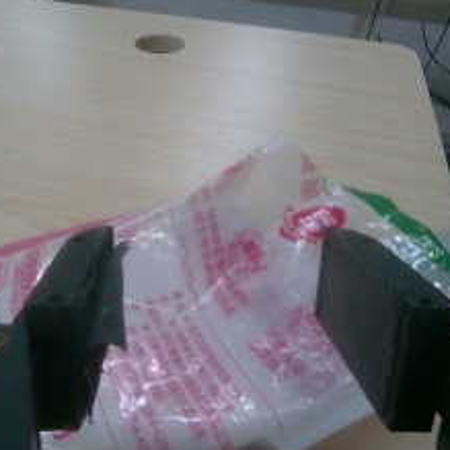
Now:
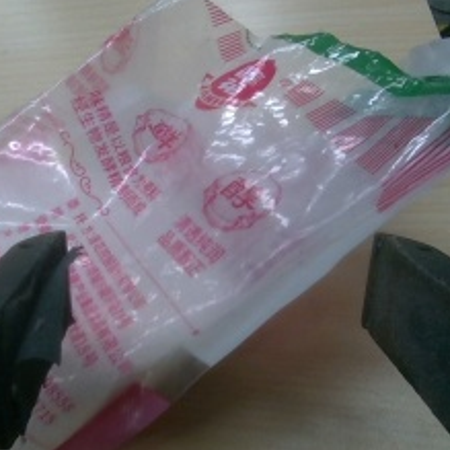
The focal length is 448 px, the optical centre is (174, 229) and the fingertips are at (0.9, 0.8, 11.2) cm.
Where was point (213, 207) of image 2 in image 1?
[298, 329]
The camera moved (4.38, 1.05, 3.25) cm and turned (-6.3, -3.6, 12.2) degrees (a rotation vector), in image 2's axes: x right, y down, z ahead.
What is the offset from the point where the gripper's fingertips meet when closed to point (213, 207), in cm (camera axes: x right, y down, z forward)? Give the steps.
In image 1: (298, 329)
Lens distortion: small
Corrected for the turn = (298, 329) rotated by (6.3, 3.6, -12.2) degrees = (340, 249)
Parallax in x = 340 − 213 = 127 px
Pixels from centre = 340 − 174 = 166 px
Depth = (focal length × move right − pixels from centre × move ahead) / parallax = (448 × 4.38 − 166 × 3.25) / 127 = (1962.24 − 539.5) / 127 = 1422.74 / 127 = 11.2 cm
Right of the camera = (x − centre x) × depth / focal length = (213 − 174) × 11.2 / 448 = 1.0 cm
Down from the camera = (y − centre y) × depth / focal length = (207 − 229) × 11.2 / 448 = -0.5 cm
From the fingertips = (right, down, depth) − fingertips = (1.0, -0.5, 11.2) − (0.9, 0.8, 11.2) = (0.1, -1.3, 0.0) cm
Is that point where the fingertips would close? maybe
